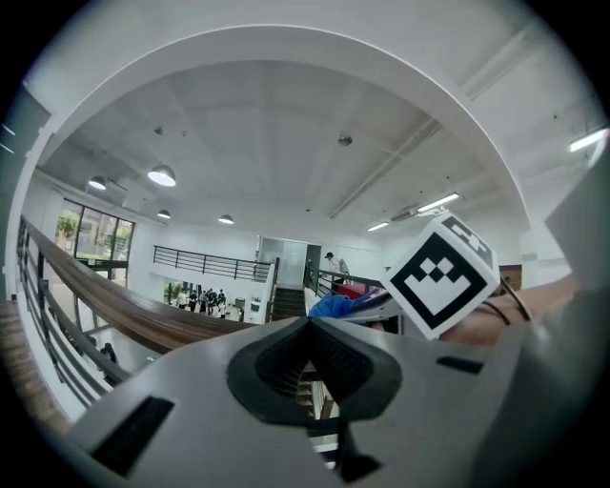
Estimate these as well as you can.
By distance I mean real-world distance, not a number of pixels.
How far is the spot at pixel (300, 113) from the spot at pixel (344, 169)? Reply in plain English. ~1.78 m
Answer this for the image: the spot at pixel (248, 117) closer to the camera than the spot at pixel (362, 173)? Yes.
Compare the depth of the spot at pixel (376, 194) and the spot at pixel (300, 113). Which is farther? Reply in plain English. The spot at pixel (376, 194) is further.
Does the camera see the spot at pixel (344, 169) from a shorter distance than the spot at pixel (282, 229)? Yes.
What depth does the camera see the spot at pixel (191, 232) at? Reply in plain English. Maybe 5.75 m.
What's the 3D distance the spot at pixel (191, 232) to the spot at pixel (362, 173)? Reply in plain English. Roughly 7.50 m in a straight line.
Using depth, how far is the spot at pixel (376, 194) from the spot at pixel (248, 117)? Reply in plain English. Roughly 3.93 m.
